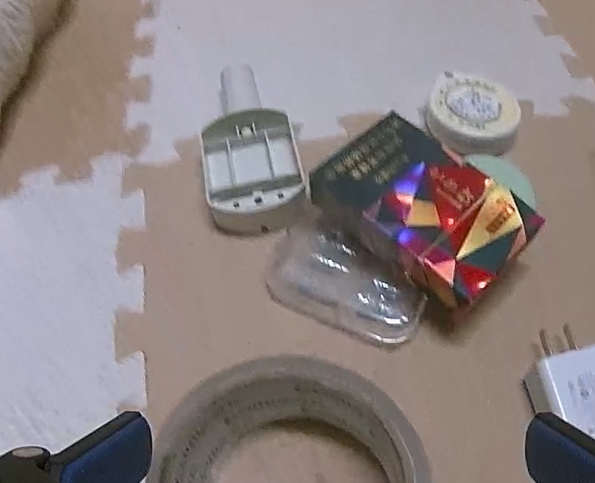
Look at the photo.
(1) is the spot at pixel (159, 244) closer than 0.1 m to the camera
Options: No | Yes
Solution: No
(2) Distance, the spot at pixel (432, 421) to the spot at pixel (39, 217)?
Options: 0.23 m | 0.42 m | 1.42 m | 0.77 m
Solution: 0.23 m
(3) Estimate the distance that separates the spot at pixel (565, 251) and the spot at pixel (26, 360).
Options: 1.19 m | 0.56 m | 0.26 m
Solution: 0.26 m
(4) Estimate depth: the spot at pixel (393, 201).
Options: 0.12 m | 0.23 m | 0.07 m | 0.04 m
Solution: 0.23 m
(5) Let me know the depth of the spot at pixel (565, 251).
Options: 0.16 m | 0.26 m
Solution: 0.26 m
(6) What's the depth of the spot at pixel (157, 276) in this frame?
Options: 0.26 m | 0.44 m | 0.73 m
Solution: 0.26 m
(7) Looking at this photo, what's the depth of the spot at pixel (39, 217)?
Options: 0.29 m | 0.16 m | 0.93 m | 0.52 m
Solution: 0.29 m
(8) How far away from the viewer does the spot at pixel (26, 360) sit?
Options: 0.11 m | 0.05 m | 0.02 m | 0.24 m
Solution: 0.24 m
